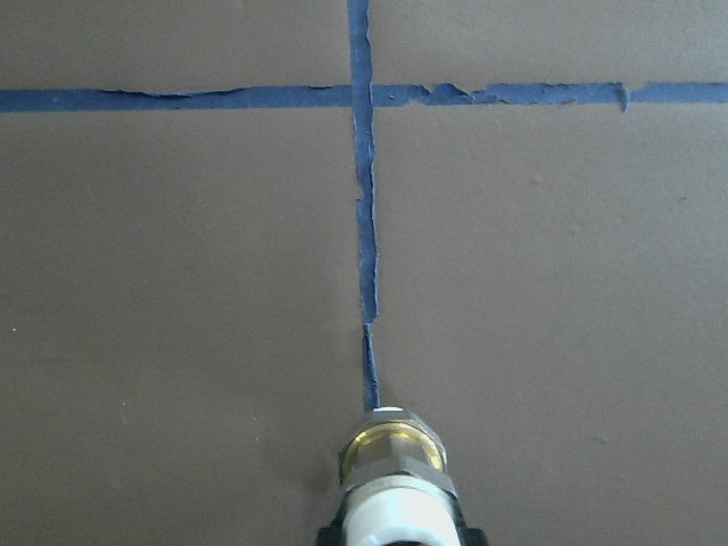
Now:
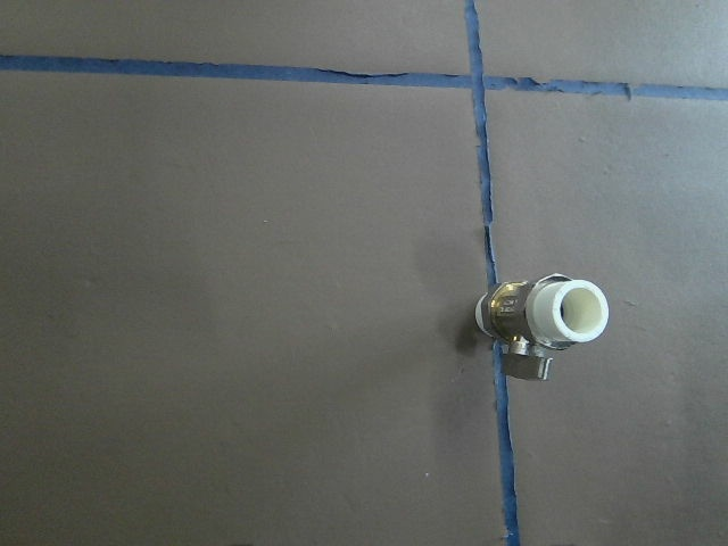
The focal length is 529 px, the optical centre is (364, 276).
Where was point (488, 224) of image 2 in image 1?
[368, 323]
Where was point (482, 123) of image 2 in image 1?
[367, 162]
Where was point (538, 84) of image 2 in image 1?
[465, 94]
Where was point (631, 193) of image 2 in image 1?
[616, 265]
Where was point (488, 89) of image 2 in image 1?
[379, 106]
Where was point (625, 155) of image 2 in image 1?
[608, 203]
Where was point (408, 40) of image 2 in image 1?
[249, 34]
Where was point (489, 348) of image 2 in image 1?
hidden
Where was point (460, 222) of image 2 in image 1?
[324, 320]
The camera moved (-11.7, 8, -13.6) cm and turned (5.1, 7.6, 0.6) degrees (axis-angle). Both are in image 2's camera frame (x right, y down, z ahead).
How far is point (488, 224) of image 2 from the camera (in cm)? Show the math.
Same point in image 1: (368, 323)
Lens distortion: small
Corrected for the turn = (368, 323) rotated by (-5.1, -7.6, -0.6) degrees = (298, 372)
Parallax in x = 298 − 488 = -190 px
Pixels from centre = 298 − 364 = -66 px
Depth = (focal length × move right − pixels from centre × move ahead) / parallax = (529 × (-11.7) − (-66) × (-13.6)) / (-190) = (-6189.3 − 897.6) / (-190) = -7086.9 / (-190) = 37.3 cm
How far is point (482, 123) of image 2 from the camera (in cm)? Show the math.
Same point in image 1: (367, 162)
Lens distortion: small
Corrected for the turn = (367, 162) rotated by (-5.1, -7.6, -0.6) degrees = (296, 210)
Parallax in x = 296 − 482 = -186 px
Pixels from centre = 296 − 364 = -68 px
Depth = (focal length × move right − pixels from centre × move ahead) / parallax = (529 × (-11.7) − (-68) × (-13.6)) / (-186) = (-6189.3 − 924.8) / (-186) = -7114.1 / (-186) = 38.2 cm
